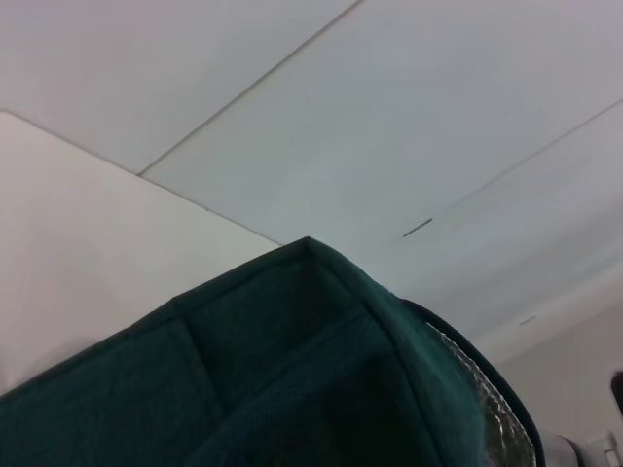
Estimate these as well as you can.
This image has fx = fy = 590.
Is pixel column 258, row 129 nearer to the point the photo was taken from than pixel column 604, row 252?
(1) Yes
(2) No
(1) Yes
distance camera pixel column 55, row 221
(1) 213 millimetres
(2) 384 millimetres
(2) 384 millimetres
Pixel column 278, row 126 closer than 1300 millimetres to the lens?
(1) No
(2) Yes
(2) Yes
